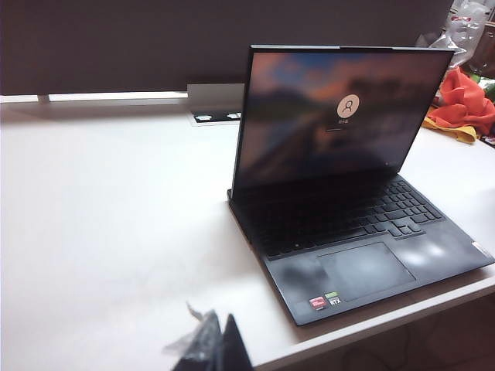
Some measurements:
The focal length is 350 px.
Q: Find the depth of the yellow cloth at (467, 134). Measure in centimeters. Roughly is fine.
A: The camera sees the yellow cloth at (467, 134) at a depth of 92 centimetres.
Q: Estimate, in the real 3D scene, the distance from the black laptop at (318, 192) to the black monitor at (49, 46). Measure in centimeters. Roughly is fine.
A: The black monitor at (49, 46) lies at a distance from the black laptop at (318, 192) of about 61 centimetres.
